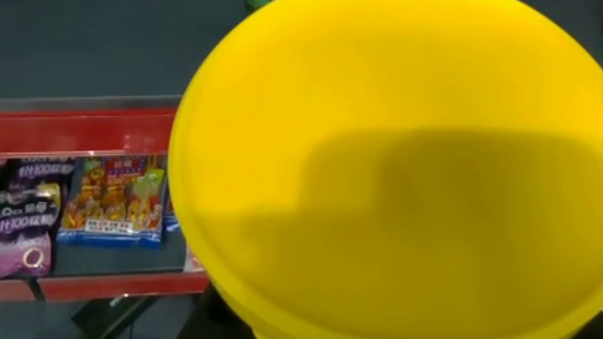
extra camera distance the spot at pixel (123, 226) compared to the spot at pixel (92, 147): 34.9 centimeters
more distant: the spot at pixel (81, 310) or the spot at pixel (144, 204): the spot at pixel (81, 310)
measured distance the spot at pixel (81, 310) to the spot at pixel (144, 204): 47.1 centimeters
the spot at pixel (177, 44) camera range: 42.5 centimeters
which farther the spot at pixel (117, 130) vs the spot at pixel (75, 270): the spot at pixel (75, 270)
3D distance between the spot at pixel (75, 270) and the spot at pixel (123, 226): 10.2 centimeters
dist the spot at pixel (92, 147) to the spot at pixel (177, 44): 11.3 centimeters
